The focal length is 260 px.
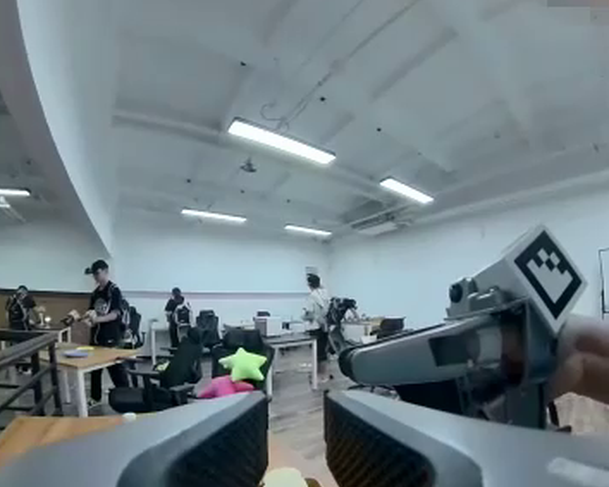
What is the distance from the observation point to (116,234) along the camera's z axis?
4895 mm

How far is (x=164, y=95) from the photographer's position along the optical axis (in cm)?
275.4

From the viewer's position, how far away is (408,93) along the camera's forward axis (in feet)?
9.953

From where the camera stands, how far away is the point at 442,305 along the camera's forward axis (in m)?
4.684

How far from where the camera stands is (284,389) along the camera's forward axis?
3.437 meters

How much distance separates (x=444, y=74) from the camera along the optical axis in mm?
2668

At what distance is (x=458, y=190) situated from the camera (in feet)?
15.088

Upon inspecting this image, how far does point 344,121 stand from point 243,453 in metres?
4.031

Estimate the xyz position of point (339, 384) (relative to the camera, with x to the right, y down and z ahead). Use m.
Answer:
(0.539, 2.134, 3.553)

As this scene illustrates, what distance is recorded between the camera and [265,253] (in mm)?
6270

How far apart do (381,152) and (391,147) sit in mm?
204

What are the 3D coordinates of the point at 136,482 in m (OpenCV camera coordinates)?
(-0.040, 0.056, 0.040)

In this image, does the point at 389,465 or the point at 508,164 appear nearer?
the point at 389,465

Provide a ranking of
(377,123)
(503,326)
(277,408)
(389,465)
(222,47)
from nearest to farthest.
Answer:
(389,465) < (503,326) < (222,47) < (277,408) < (377,123)

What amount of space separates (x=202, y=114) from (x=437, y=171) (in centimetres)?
438.2

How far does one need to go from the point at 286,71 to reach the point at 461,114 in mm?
2557

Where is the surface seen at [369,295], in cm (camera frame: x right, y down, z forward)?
(152.4, 120.5, 589.9)

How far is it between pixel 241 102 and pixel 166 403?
3.355 m

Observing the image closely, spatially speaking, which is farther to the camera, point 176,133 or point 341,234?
point 341,234

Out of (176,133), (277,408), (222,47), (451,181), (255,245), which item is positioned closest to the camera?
(222,47)

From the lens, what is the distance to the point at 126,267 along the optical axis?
4.909m

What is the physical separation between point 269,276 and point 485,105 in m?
5.395
